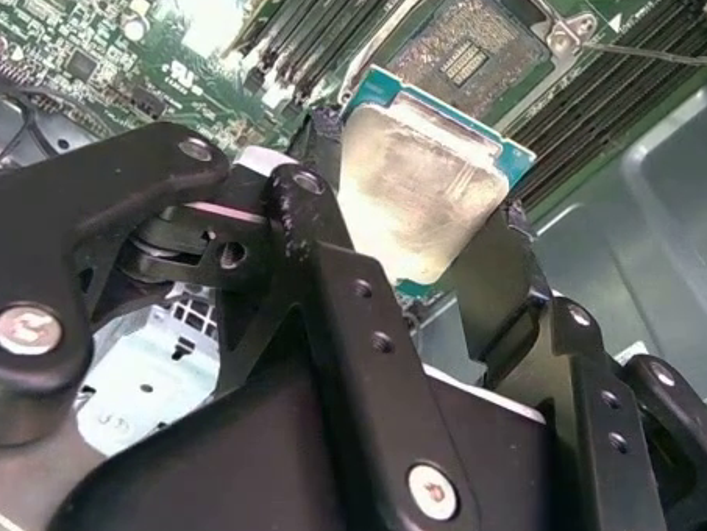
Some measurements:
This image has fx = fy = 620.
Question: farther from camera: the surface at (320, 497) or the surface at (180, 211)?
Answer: The surface at (180, 211)

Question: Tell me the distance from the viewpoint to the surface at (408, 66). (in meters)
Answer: Approximately 0.268 m

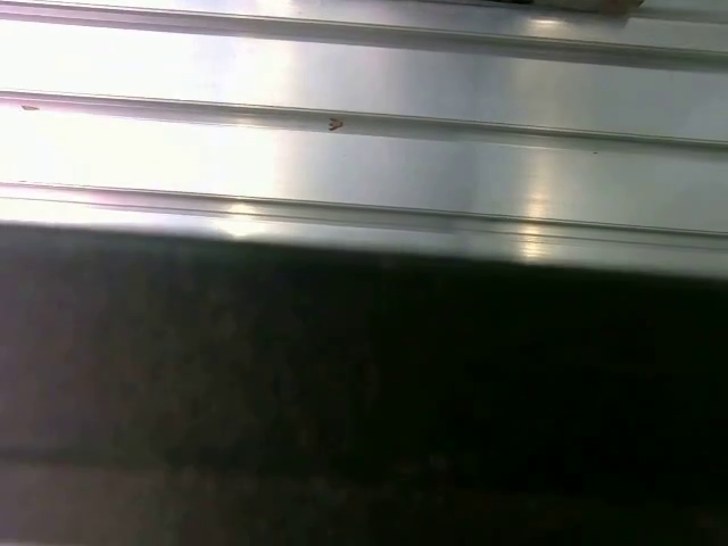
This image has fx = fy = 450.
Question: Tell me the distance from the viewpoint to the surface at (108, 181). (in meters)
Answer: Approximately 0.193 m

